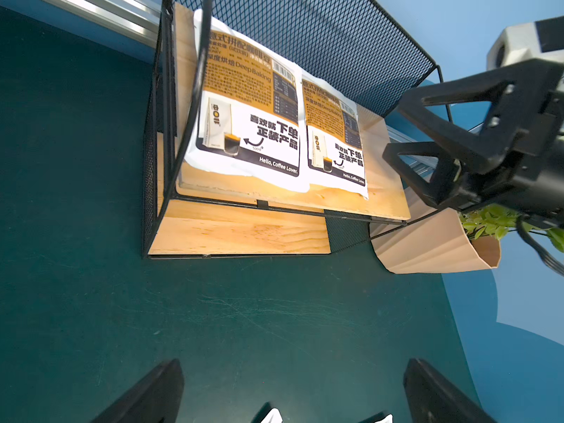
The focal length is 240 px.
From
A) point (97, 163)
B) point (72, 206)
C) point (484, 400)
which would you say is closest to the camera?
point (72, 206)

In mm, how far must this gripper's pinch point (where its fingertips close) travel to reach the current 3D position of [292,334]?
270

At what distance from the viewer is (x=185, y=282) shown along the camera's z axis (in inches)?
11.27

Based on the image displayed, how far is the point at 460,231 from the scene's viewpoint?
34.7cm

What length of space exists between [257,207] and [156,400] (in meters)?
0.121

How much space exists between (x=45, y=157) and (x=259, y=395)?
1.126ft

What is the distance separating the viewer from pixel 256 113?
0.173m

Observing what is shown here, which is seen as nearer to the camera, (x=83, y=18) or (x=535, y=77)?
(x=535, y=77)

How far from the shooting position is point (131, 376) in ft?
0.779

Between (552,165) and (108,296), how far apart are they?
1.269 ft

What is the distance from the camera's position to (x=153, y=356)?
251mm

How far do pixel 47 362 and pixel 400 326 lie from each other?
20.73 inches

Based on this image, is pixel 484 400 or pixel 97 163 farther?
pixel 484 400

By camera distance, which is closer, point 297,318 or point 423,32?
point 297,318

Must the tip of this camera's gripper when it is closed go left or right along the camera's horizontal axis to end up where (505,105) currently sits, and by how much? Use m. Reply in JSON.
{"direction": "right", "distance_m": 0.133}

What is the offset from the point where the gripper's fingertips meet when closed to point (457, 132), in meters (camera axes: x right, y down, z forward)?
(0.110, -0.102, 0.057)

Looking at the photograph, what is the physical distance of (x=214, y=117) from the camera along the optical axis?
0.514 ft

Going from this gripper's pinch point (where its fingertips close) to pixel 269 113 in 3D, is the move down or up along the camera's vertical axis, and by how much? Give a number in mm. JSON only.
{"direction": "up", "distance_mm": 121}

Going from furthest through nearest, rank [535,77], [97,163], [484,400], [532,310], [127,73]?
1. [484,400]
2. [532,310]
3. [127,73]
4. [97,163]
5. [535,77]

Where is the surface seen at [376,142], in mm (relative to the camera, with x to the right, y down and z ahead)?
(122, -81, 298)

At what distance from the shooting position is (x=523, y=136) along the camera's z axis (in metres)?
0.138

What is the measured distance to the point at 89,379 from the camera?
22.2 cm

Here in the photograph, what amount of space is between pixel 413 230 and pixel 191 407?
0.399 metres

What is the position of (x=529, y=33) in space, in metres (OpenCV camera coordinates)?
(0.190, -0.127, 0.174)

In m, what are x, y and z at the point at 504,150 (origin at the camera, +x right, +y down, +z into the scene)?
(0.135, -0.035, 0.137)

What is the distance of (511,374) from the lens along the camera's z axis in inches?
20.81

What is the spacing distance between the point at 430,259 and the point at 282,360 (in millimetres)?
297
